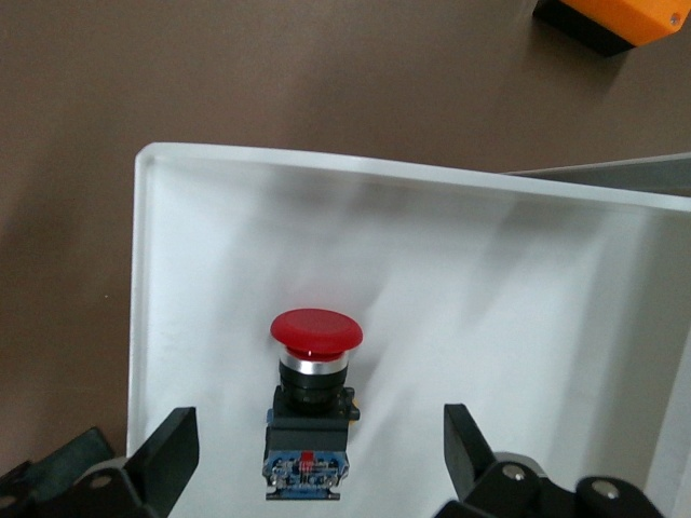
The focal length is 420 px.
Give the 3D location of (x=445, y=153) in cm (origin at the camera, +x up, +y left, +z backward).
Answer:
(8.7, -8.0, -34.0)

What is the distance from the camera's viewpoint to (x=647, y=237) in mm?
200

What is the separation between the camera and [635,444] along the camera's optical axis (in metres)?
0.215

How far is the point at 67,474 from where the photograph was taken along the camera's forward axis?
0.351 m

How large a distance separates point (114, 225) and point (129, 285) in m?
0.050

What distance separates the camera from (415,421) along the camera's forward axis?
22.5cm

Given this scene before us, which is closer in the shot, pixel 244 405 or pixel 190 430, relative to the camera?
pixel 190 430

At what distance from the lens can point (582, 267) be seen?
0.683 feet

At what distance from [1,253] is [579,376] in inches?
15.87

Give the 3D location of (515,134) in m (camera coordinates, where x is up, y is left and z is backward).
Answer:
(0.105, -0.139, -0.344)

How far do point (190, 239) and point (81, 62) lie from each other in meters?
0.204

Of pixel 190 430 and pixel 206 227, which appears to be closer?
pixel 190 430

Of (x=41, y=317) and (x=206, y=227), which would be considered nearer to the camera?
(x=206, y=227)

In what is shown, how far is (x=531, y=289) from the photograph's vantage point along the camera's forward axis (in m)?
0.210

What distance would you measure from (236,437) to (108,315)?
0.591 feet

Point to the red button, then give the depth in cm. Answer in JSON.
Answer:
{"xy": [313, 400], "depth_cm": 18.3}

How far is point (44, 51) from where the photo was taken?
292mm

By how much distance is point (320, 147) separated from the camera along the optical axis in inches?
12.90
